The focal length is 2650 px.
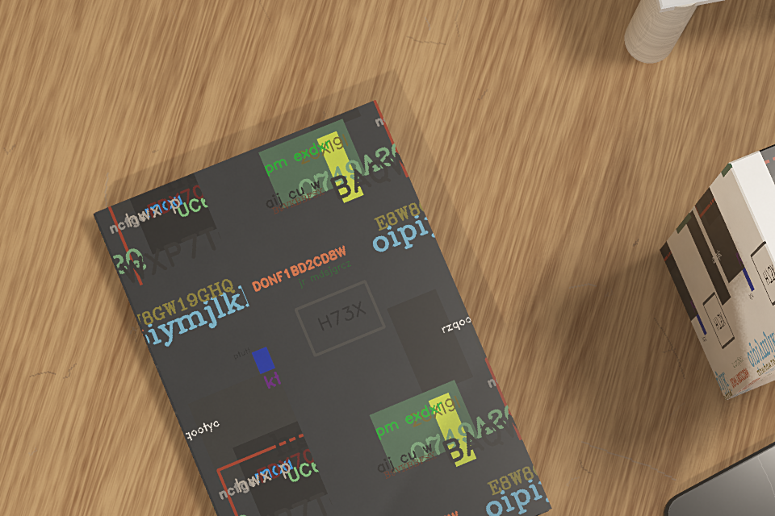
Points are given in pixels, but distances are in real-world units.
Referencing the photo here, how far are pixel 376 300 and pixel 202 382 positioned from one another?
9.1cm

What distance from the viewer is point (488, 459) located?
1242mm

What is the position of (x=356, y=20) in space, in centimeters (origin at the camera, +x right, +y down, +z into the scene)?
(-1.5, -11.6, 129.1)

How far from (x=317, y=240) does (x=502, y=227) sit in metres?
0.091

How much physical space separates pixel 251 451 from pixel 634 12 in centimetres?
27.6

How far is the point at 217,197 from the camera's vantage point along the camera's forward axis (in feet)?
4.130

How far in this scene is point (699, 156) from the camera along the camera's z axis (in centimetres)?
128.6

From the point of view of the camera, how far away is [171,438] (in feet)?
4.108

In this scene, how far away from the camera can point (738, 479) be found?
4.105 ft

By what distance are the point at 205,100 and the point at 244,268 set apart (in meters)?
0.088

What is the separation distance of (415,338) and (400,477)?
6.6 centimetres

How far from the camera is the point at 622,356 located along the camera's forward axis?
1268 millimetres

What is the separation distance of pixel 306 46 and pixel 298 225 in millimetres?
92

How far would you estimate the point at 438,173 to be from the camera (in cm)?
128.0

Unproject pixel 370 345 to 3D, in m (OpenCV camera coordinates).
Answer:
(-0.008, 0.041, 1.249)

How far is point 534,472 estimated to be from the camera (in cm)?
124.2

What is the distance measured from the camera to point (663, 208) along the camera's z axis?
1281 mm

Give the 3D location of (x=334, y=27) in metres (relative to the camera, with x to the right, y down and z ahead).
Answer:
(-0.026, -0.112, 1.290)
